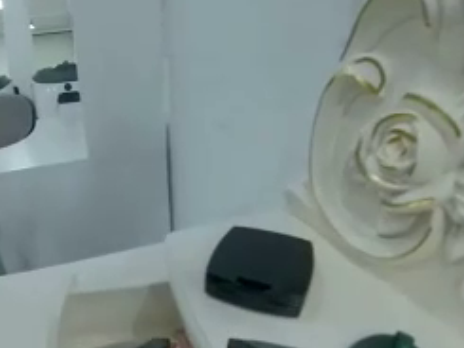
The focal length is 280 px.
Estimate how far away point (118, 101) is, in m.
0.746
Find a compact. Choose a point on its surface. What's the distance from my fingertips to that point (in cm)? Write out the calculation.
Where the fingertips would meet: pixel (182, 333), depth ≈ 10.7 cm
Compact: pixel (260, 267), depth ≈ 16.8 cm
Ahead = object depth − fingertip depth = 16.8 − 10.7 = 6.1 cm
Right of the fingertips ≈ 4.3 cm
Down from the fingertips ≈ -1.2 cm
Straight-line distance = √(ahead² + right² + down²) = √(6.1² + 4.3² + (-1.2)²) = 7.6 cm
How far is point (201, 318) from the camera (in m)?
0.160
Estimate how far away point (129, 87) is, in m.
0.743
